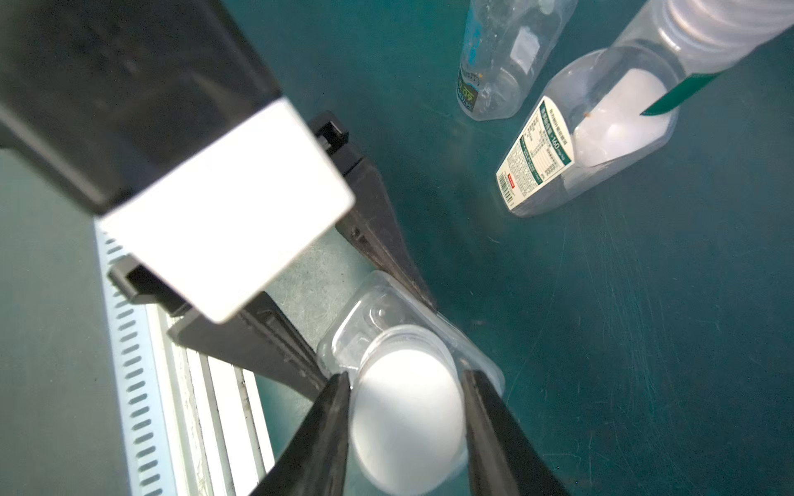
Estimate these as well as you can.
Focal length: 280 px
**how far the slim labelled bottle near (x=605, y=114) from gripper fingers
Use cm. Use a full sentence.**
Measured from the fingertips, the slim labelled bottle near (x=605, y=114) is 15.9 cm away.

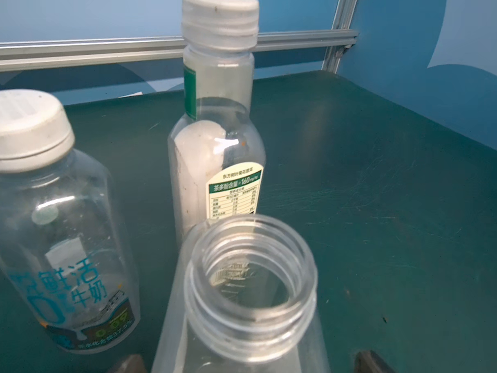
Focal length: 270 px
**how far the white cap near (x=11, y=126) from gripper fingers
Use cm. Use a full sentence.**
Measured from the fingertips, the white cap near (x=11, y=126) is 12.2 cm away.

